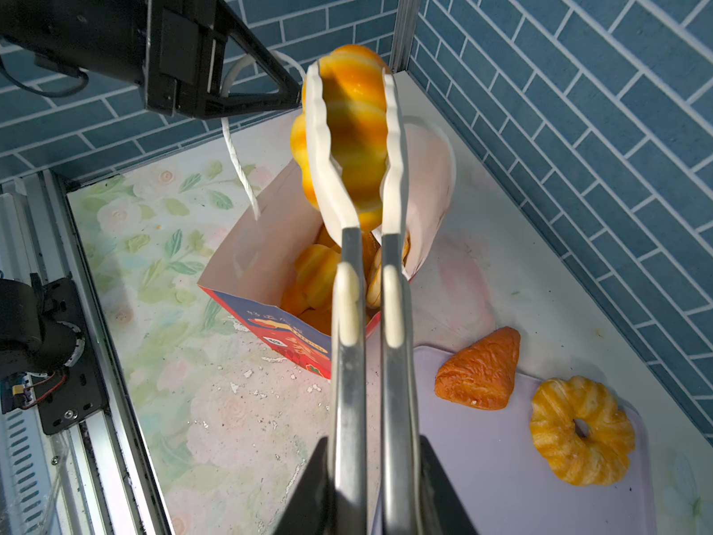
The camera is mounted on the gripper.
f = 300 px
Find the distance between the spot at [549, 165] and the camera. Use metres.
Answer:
approx. 0.525 metres
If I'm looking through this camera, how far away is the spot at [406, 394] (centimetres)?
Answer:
approx. 6.9 centimetres
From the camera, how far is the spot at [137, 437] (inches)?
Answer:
approx. 16.4 inches
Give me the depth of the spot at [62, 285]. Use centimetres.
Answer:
approx. 46.8 centimetres
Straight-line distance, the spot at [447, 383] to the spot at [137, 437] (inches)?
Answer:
approx. 17.1 inches
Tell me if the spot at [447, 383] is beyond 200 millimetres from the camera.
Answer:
yes
